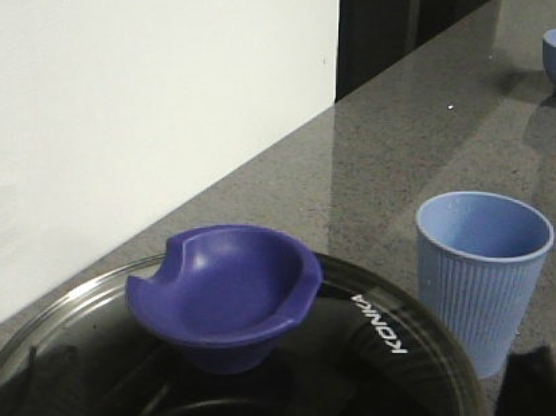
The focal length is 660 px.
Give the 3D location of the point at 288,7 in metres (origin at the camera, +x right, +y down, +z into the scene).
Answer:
(0.010, -0.198, 0.656)

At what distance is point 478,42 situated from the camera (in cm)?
101.1

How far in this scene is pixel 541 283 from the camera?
0.519m

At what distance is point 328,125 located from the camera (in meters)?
0.760

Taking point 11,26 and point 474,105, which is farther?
point 474,105

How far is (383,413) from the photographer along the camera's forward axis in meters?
0.230

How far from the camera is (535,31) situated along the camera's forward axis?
3.465 ft

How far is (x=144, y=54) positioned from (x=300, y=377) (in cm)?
33.9

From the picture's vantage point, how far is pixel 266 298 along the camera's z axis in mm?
209

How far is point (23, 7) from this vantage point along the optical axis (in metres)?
0.414

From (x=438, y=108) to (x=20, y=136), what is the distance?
51.4 centimetres

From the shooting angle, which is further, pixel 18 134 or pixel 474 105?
pixel 474 105

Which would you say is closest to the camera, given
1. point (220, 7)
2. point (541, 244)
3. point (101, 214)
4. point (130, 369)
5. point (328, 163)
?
point (130, 369)

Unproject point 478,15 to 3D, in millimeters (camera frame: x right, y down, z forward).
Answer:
(348, -334, 1145)

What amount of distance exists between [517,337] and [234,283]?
320 millimetres

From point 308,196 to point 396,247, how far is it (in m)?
0.111

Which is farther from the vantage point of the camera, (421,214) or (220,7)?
(220,7)

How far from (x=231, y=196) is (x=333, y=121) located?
0.661ft

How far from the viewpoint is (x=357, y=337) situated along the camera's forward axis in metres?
0.265

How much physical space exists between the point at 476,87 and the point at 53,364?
2.699 feet

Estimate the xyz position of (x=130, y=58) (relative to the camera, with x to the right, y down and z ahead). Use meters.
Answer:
(-0.110, -0.112, 0.499)

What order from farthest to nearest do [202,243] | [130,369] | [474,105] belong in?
[474,105] → [130,369] → [202,243]

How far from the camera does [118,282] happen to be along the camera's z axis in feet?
0.930
